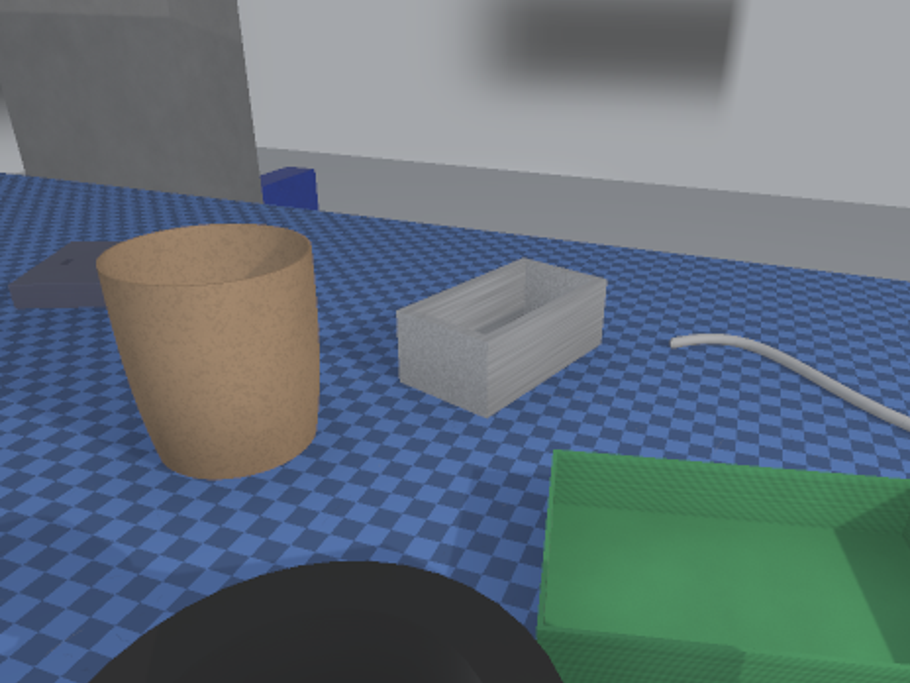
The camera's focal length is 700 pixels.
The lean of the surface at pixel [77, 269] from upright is 88°.
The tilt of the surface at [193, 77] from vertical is 0°.
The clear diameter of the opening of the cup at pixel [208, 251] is 8.1 cm.
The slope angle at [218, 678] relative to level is 90°.
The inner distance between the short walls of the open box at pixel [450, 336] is 10.1 cm.
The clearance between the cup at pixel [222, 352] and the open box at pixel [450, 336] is 4.7 cm.
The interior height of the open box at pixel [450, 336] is 3.6 cm.
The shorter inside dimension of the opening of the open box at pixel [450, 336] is 4.8 cm.
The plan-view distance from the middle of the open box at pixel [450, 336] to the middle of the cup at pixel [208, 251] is 15.1 cm.
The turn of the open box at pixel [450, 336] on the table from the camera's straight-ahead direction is 41°.
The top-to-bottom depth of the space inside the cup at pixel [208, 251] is 8.2 cm.
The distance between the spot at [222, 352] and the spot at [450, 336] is 11.2 cm.
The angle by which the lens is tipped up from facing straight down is 65°.
